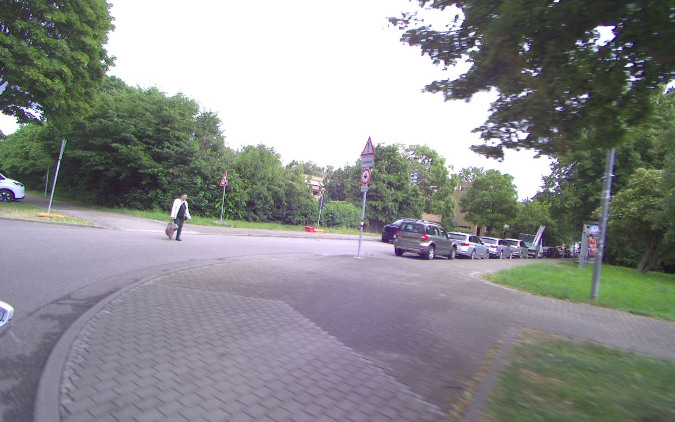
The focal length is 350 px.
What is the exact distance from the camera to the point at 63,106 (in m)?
14.4

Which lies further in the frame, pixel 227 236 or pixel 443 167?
pixel 443 167

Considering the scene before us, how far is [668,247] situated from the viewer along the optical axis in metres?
23.3

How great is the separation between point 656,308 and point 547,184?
3580 centimetres

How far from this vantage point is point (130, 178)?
22639 mm

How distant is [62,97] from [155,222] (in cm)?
587

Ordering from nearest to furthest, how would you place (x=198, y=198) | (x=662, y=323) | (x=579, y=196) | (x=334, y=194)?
(x=662, y=323) → (x=198, y=198) → (x=579, y=196) → (x=334, y=194)

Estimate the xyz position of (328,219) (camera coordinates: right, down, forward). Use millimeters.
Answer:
(-959, -97, 30791)

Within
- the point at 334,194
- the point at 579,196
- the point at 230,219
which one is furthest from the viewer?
the point at 334,194

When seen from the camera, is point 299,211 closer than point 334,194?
Yes

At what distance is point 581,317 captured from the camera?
6360 millimetres

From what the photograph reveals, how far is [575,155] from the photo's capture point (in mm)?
5969

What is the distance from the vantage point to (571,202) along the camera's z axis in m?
35.9

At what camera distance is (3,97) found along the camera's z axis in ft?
49.7

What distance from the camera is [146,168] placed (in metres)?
21.0

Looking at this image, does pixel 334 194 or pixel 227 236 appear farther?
pixel 334 194

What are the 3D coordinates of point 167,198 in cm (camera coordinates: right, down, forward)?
(-1057, -131, 2138)

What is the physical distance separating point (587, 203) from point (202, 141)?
127 ft

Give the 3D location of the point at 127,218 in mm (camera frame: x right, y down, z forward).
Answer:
(-10050, -65, 16507)

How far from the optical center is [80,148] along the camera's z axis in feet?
70.3

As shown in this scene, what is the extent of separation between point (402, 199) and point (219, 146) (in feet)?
71.8

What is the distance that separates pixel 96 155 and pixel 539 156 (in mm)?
21877

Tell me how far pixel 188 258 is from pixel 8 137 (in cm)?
5994
